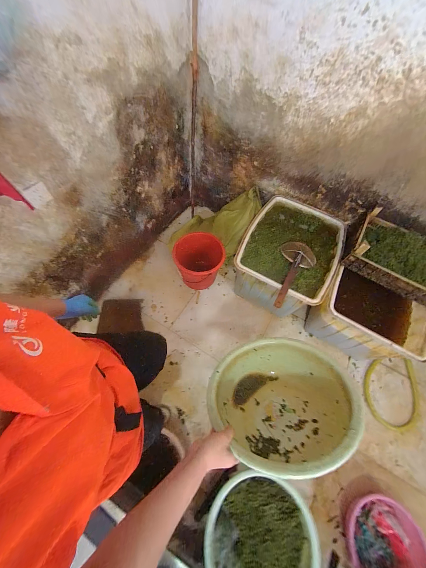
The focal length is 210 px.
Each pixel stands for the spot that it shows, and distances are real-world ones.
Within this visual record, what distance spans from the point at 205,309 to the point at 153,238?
2.484 ft

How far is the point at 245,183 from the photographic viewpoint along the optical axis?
1612mm

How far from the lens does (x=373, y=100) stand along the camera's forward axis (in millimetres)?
968

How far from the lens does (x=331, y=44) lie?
0.928 m

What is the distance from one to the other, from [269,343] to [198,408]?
80.9cm

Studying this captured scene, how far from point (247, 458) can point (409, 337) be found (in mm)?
1313

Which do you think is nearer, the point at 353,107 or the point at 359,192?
the point at 353,107

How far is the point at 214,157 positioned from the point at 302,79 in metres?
0.713

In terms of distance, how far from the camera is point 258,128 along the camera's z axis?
131.9 cm

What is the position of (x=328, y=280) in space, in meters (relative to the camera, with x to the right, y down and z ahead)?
(0.686, -0.022, 1.237)

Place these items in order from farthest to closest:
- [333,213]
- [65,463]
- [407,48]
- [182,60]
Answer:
[333,213] > [182,60] > [407,48] > [65,463]

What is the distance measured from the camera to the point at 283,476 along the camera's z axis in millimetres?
402

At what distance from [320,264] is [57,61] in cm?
148.9

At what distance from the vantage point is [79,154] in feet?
3.083

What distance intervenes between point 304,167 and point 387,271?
0.791 meters

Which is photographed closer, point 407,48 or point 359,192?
point 407,48

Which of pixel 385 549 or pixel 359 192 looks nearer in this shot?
pixel 385 549

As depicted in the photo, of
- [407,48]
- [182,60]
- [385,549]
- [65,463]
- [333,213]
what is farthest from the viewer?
[333,213]

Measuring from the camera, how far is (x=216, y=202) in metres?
1.873

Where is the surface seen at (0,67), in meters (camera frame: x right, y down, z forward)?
(-0.552, -0.562, 0.539)

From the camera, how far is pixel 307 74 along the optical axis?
3.359 feet

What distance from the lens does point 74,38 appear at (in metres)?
0.723

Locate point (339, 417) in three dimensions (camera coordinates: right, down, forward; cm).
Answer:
(34.9, 36.7, 57.2)
